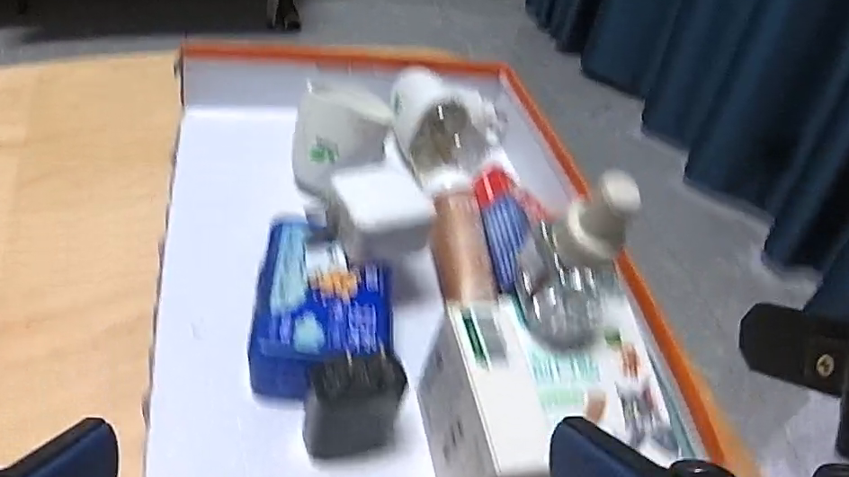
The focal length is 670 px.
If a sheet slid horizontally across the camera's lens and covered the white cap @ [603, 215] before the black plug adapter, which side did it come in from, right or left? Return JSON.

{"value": "right"}

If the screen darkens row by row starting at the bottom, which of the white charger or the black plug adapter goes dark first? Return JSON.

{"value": "the black plug adapter"}

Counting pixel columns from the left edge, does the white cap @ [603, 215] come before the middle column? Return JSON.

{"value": "no"}

